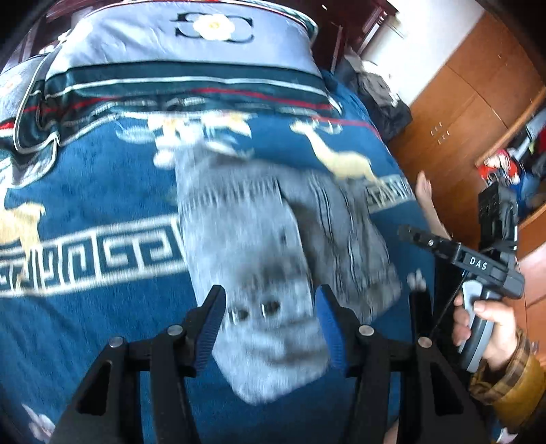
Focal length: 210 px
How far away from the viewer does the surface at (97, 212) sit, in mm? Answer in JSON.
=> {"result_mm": 179}
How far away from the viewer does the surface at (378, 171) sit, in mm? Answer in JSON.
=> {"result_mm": 401}
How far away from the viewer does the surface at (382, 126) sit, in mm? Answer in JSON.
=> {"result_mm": 694}
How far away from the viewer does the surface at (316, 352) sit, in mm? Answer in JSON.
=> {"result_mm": 148}
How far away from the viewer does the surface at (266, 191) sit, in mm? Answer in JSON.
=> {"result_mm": 180}
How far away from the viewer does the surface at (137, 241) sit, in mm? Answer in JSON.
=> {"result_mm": 185}
